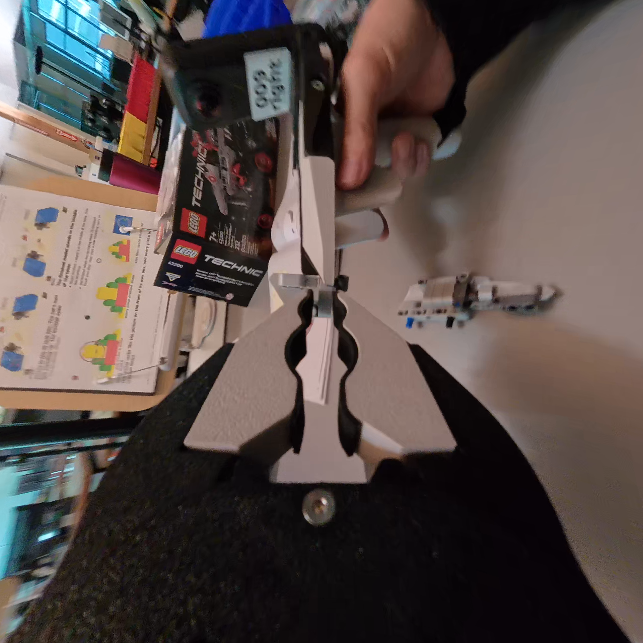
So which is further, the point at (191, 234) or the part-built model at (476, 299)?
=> the point at (191, 234)
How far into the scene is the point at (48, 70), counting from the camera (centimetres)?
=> 452.7 centimetres
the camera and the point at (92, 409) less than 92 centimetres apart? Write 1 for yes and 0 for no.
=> 1
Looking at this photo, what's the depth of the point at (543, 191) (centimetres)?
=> 17.7 centimetres
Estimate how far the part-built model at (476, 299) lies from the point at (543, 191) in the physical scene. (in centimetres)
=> 8.0 centimetres
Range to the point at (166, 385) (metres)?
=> 0.413 metres
